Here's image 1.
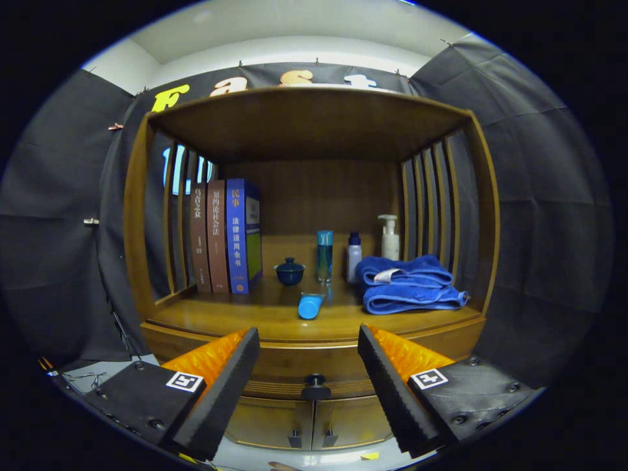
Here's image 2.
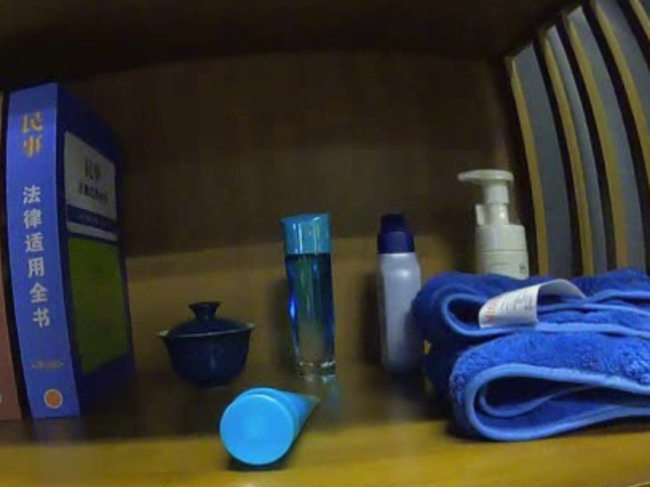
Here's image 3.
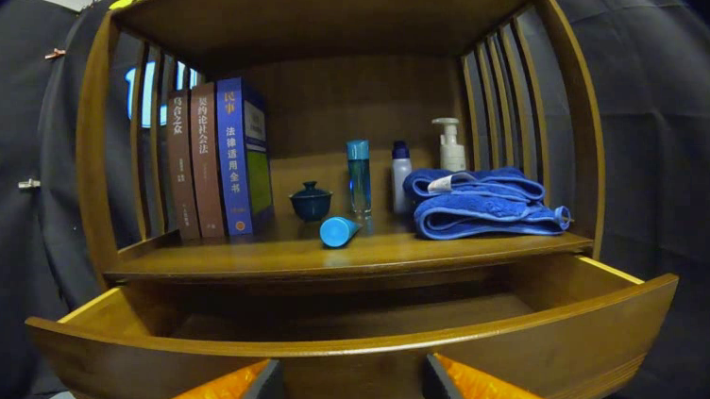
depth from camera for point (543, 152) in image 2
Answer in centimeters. That's 51.8cm.
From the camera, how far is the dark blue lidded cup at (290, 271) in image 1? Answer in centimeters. About 49.0cm.
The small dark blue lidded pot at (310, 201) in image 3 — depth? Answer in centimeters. About 48.8cm.
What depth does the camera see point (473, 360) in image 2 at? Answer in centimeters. I'd say 23.2cm.
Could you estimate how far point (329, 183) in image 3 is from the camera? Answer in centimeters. It's roughly 61.5cm from the lens.
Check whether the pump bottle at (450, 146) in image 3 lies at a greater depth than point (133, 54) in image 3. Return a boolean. False
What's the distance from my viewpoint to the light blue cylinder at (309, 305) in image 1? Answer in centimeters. 31.9cm from the camera.
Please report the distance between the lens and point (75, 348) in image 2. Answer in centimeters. 33.3cm or so.
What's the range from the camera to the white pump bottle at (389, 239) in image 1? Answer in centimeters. 51.4cm.
